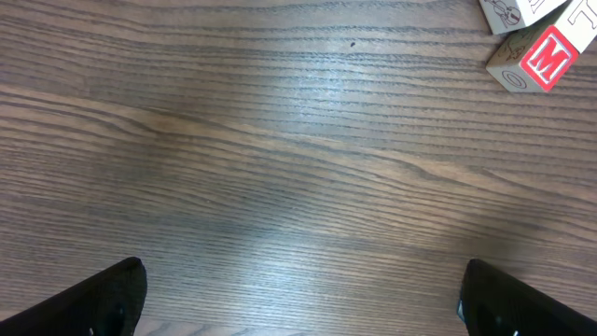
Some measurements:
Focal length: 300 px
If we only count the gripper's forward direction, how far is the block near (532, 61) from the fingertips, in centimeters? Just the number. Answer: 12.8
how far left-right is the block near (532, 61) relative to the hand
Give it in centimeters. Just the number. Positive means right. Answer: +14.6
